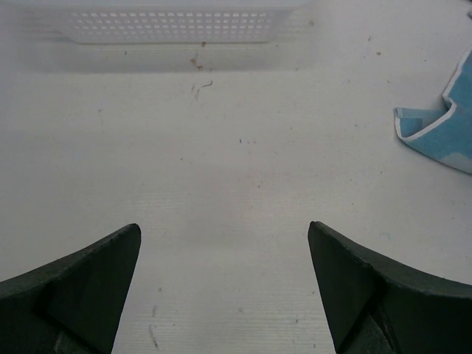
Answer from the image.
In a straight line, how far is the light blue towel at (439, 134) from the fingertips? (in inches) 14
